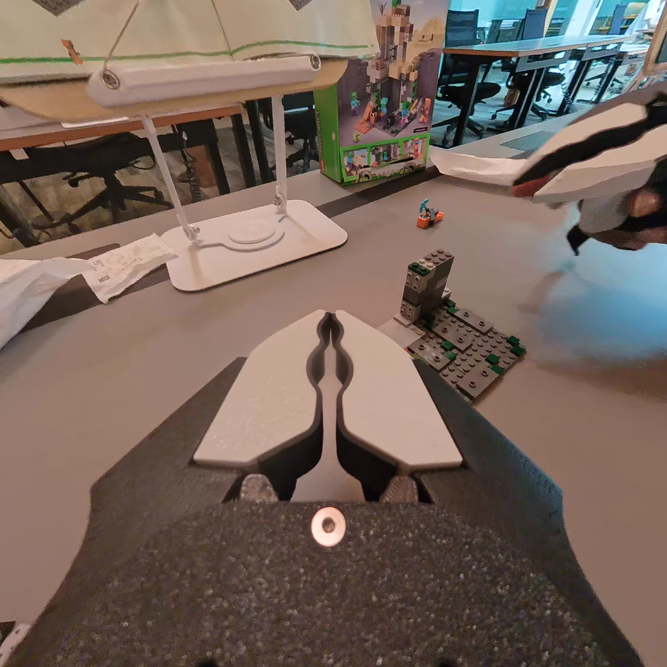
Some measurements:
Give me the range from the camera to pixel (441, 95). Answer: 3017 mm
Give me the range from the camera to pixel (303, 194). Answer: 490 mm
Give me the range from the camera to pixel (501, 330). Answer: 259 mm
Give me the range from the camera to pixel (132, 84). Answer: 210 mm
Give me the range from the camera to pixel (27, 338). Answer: 266 mm
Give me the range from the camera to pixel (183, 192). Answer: 2336 mm
